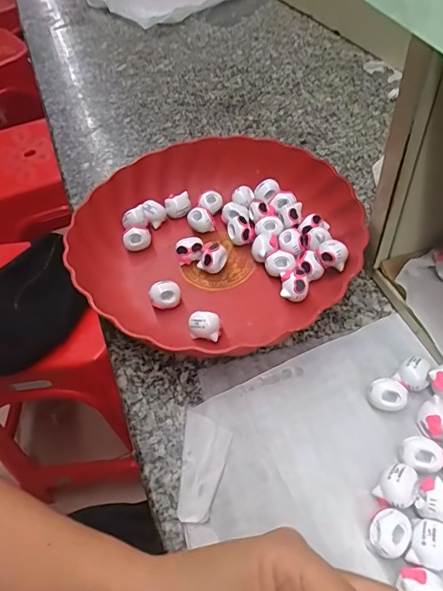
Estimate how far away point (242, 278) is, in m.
0.368
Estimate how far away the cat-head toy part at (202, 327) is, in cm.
35.4
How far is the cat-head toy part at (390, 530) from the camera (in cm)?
25.4
